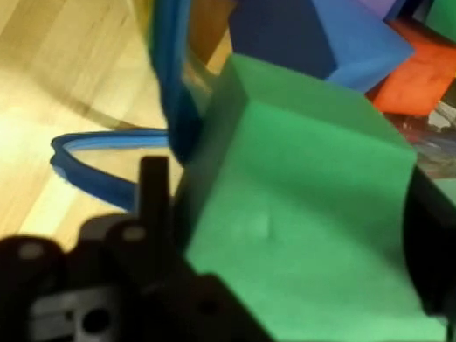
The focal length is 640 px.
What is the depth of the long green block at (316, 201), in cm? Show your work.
Physical size ≈ 4.6 cm
Endpoints: (187, 200), (403, 203)
Size in the image = √((403 - 187)² + (203 - 200)²) = 216 px
Distance from the camera = focal length · physical size / size in the image = 640 · 4.6 / 216 = 13.6 cm
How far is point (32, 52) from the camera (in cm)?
39.7
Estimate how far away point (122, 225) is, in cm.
12.3
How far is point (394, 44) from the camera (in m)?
0.243
